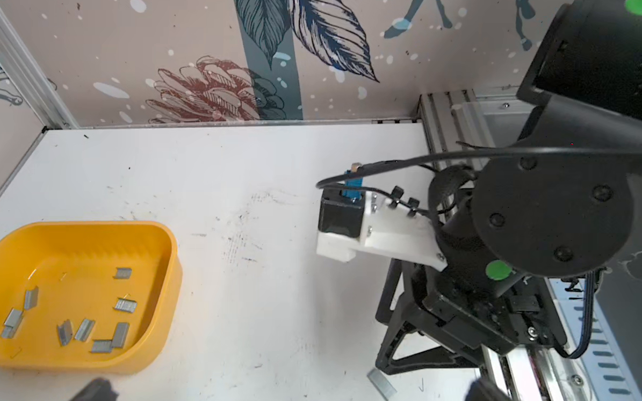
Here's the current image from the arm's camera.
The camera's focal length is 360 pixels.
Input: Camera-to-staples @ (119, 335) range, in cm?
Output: Seen from the camera, the staples @ (119, 335) lie at a depth of 41.3 centimeters.
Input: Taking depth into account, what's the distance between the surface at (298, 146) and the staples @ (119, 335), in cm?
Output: A string stretched from the surface at (298, 146) to the staples @ (119, 335) would measure 36.1 centimeters.
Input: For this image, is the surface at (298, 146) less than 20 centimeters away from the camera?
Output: No.
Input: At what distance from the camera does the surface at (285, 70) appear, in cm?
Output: Along the camera's viewing axis, the surface at (285, 70) is 62.1 centimeters out.
